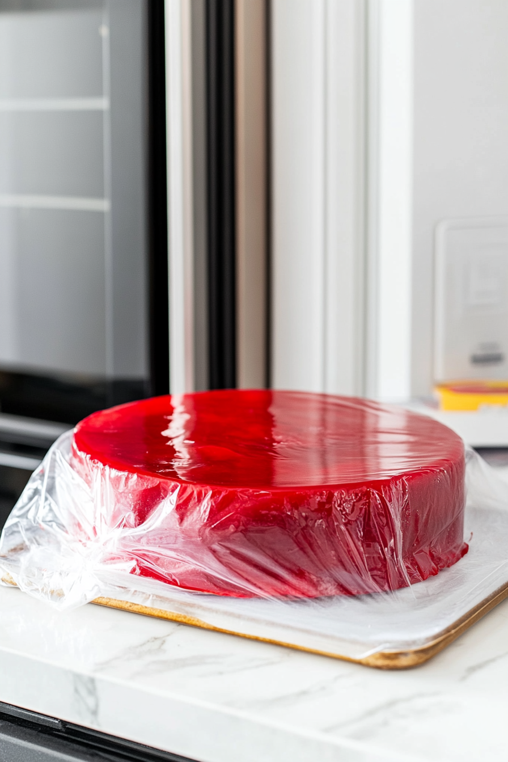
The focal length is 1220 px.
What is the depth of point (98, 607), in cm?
72.2
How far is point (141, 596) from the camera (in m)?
0.71
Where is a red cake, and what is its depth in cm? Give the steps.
Pixel: (275, 493)
Edge pixels: (80, 474), (461, 505)
Span in pixels = √((461 − 80)² + (505 − 474)²) = 382 px
Actual span ≈ 22.5 cm
Distance = focal length × actual span / span in pixels = 1220 × 22.5 / 382 = 71.9 cm
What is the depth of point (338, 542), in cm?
69.6
